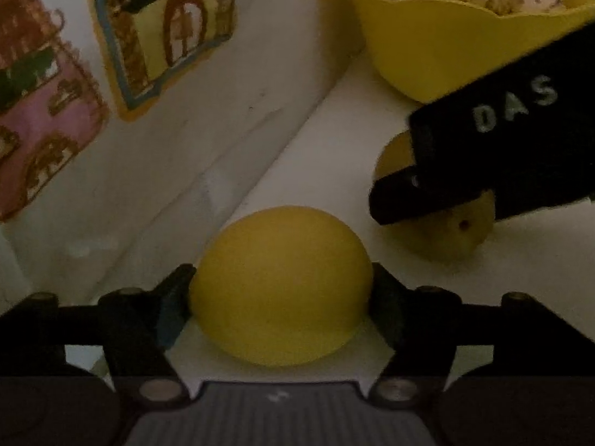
Prompt: Which half of the photo could you skip when looking for the part of the yellow bowl located at x=428, y=46, right or left? Return JSON.
Response: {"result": "left"}

Prompt: Suppose the yellow bowl located at x=428, y=46 moved straight down the image without any sideways drift. Would it end up in the left half of the frame? Return JSON.
Response: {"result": "no"}

